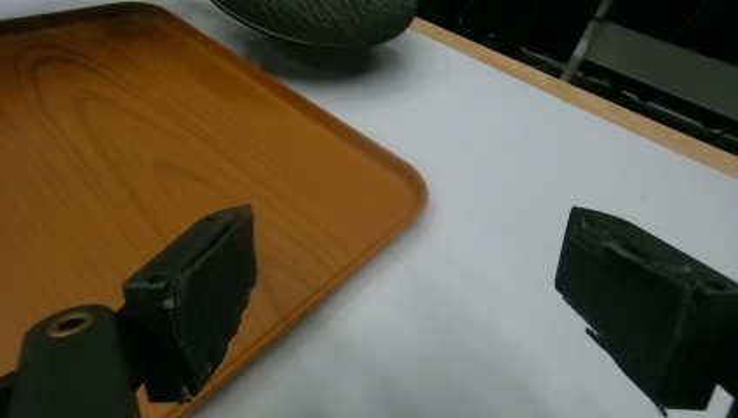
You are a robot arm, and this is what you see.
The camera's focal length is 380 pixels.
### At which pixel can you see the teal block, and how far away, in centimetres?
No teal block in view, so I can't say.

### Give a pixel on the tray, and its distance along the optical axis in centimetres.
131,138, 26.3 cm

